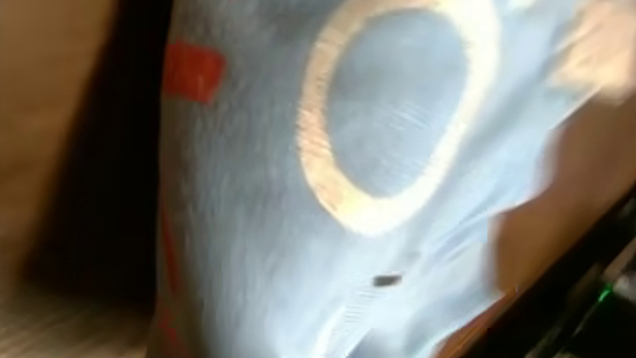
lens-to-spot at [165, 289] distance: 3.9 in.
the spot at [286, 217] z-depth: 4.1 in.
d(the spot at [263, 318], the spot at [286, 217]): 0.7 in.
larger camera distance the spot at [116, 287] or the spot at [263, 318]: The spot at [116, 287].
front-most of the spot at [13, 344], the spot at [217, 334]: The spot at [217, 334].
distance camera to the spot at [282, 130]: 4.1 in.
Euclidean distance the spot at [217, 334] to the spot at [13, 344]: 2.1 in.
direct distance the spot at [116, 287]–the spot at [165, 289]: 1.5 in.
